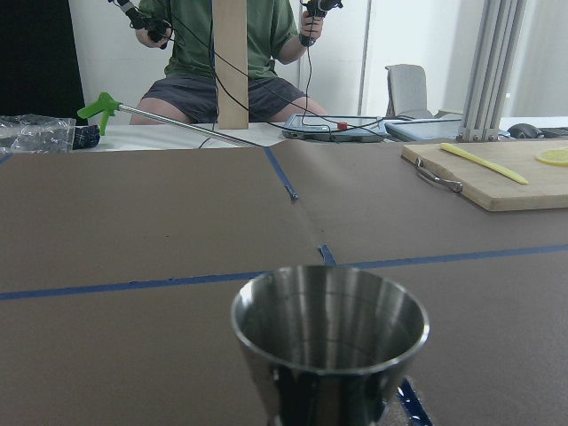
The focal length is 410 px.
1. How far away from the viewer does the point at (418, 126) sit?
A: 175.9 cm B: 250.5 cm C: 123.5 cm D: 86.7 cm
C
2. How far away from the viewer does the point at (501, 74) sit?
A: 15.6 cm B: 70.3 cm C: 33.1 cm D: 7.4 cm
B
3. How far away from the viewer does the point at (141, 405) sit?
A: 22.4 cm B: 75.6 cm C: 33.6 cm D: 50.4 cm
A
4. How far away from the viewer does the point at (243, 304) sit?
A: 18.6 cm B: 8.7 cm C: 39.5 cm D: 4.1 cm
A
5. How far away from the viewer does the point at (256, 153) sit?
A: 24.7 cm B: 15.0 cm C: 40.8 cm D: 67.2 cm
D
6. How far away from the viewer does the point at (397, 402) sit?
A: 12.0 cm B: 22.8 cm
B
